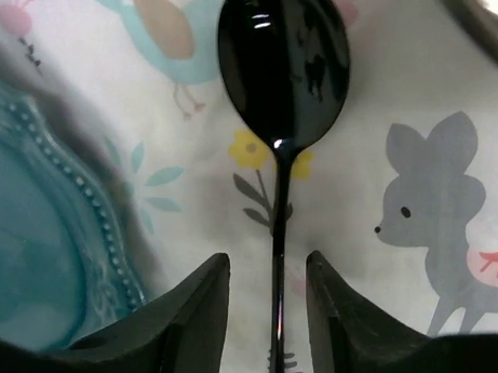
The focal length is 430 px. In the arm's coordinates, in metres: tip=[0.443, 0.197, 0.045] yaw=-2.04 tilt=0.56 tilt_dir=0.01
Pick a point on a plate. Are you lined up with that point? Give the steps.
Plate: at (34, 272)
Spot straight below the gripper: (273, 249)
Offset right in the picture: about -0.112 m
Offset up in the picture: about -0.024 m
Picture right, in the arm's axes = (cos(yaw), sin(yaw)) = (cos(-2.04), sin(-2.04)) = (-0.452, -0.892)
Picture up, in the arm's axes = (-sin(yaw), cos(yaw)) = (0.892, -0.452)
Move = offset right * picture right + offset up * picture up = -0.112 * (-0.452, -0.892) + (-0.024) * (0.892, -0.452) = (0.029, 0.111) m
Goal = tip + move = (0.443, 0.197) + (0.029, 0.111) = (0.472, 0.308) m
Distance to move = sqrt(0.029^2 + 0.111^2) = 0.115 m
Lined up (within 0.02 m)? 0.115 >= 0.02, so no
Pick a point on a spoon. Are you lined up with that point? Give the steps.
Spoon: at (283, 50)
Spot straight below the gripper: (273, 249)
Offset right in the picture: about 0.009 m
Offset up in the picture: about 0.070 m
Picture right, in the arm's axes = (cos(yaw), sin(yaw)) = (cos(-2.04), sin(-2.04)) = (-0.452, -0.892)
Picture up, in the arm's axes = (-sin(yaw), cos(yaw)) = (0.892, -0.452)
Move = offset right * picture right + offset up * picture up = 0.009 * (-0.452, -0.892) + 0.070 * (0.892, -0.452) = (0.058, -0.040) m
Goal = tip + move = (0.443, 0.197) + (0.058, -0.040) = (0.501, 0.157) m
Distance to move = sqrt(0.058^2 + (-0.040)^2) = 0.070 m
Lined up (within 0.02 m)? 0.070 >= 0.02, so no
